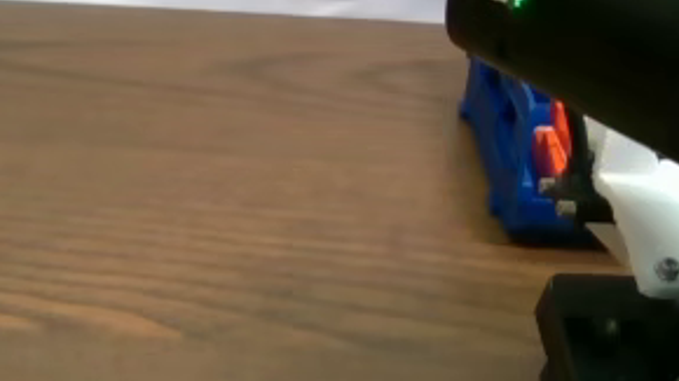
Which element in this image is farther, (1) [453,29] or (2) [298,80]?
(2) [298,80]

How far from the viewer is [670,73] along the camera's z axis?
0.14 m

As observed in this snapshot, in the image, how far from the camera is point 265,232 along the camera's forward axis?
1.276ft

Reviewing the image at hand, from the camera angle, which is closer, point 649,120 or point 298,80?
point 649,120

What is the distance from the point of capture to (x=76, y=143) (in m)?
0.43

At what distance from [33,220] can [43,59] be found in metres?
0.18

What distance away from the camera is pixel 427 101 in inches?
20.23

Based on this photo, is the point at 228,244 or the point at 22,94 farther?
the point at 22,94

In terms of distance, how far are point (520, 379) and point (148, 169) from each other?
0.739ft

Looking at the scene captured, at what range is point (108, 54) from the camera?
530mm

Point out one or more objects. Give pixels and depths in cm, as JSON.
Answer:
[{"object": "blue tray", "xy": [499, 150], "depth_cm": 41.3}]

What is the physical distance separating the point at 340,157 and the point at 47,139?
0.17m

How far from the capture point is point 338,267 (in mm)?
373

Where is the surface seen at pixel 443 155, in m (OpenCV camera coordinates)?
(0.062, -0.022, 0.464)

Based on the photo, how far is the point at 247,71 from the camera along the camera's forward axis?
0.53 m

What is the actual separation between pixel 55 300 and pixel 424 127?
0.833ft

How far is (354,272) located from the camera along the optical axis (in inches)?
14.60

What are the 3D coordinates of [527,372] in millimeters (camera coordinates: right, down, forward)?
(79, 76, 332)
